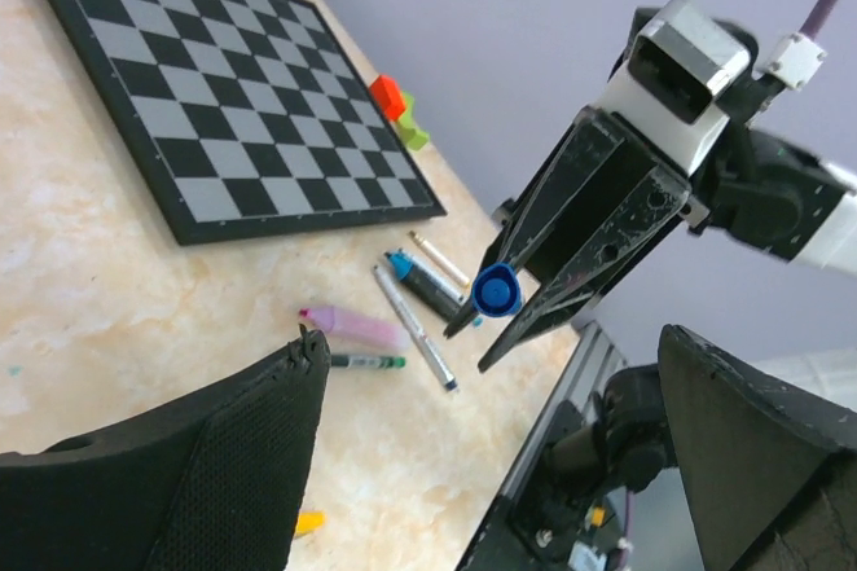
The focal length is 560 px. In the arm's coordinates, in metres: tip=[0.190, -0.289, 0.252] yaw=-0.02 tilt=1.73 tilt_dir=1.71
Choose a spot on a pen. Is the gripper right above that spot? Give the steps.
Pen: pixel (386, 282)
Spot straight below the gripper: below the image
Error right in the image ≈ 0.076 m
Error up in the image ≈ 0.294 m
Image right, in the arm's axes = (cos(yaw), sin(yaw)) = (cos(-0.02), sin(-0.02)) = (1.000, -0.020)
Image up, in the arm's axes = (-sin(yaw), cos(yaw)) = (0.020, 1.000)
Move = error right · image right + error up · image up = 0.076 · (1.000, -0.020) + 0.294 · (0.020, 1.000) = (0.082, 0.292) m
Goal = tip + move = (0.190, -0.289) + (0.082, 0.292) = (0.272, 0.003) m
Distance to move = √(0.082² + 0.292²) = 0.303 m
Lined up (within 0.02 m)? 0.303 ≥ 0.02, so no
